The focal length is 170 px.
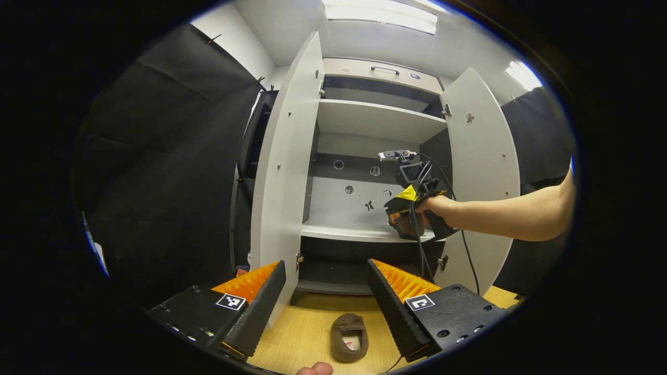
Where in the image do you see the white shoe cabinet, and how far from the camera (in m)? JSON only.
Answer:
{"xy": [375, 120], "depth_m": 0.566}

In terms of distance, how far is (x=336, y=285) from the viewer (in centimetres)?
39.1

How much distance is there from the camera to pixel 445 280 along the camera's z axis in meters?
0.338

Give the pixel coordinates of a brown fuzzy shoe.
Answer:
(349,338)

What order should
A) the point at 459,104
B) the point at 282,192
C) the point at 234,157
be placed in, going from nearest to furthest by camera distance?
the point at 282,192
the point at 459,104
the point at 234,157

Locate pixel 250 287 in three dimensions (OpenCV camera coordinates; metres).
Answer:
(-0.057, 0.078, 0.087)

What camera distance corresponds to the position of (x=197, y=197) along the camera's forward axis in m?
0.688

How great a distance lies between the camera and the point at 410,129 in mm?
589

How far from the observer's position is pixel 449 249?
1.245 feet

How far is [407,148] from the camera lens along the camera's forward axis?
0.717 meters

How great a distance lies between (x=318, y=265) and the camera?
1.763 feet

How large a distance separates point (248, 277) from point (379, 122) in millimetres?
651

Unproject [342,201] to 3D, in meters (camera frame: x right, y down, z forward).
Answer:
(0.044, 0.059, 0.726)

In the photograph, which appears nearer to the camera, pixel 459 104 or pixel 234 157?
pixel 459 104

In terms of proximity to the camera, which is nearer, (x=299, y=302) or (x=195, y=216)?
(x=299, y=302)

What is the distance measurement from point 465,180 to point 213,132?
115.9 cm

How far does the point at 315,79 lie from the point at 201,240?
3.436ft

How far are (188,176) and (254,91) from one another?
2.791 ft

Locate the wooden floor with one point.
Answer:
(307, 323)

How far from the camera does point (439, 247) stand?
436 millimetres

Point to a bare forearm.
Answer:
(516,213)
